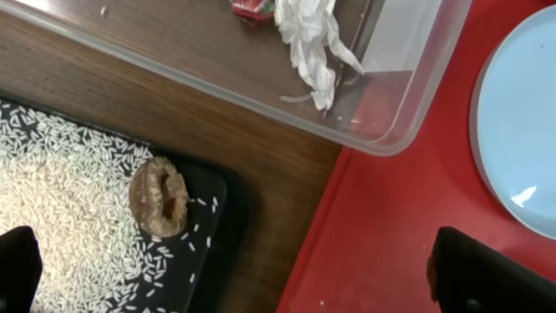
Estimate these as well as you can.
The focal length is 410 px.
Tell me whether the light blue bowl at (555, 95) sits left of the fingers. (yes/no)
no
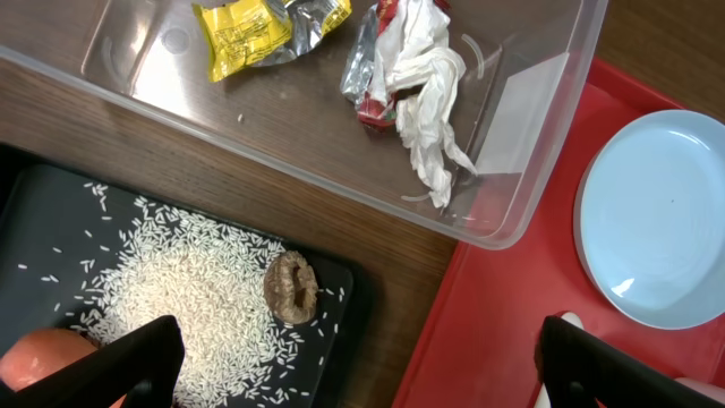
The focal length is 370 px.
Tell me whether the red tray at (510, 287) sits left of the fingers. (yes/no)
no
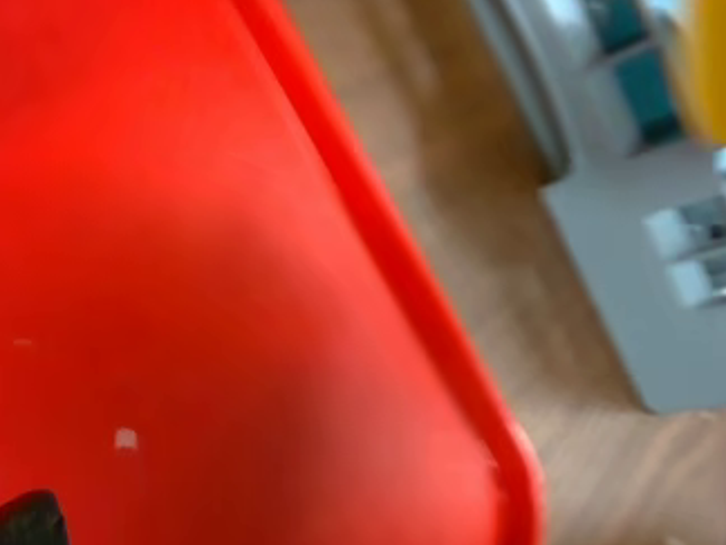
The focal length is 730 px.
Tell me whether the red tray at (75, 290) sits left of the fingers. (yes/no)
yes
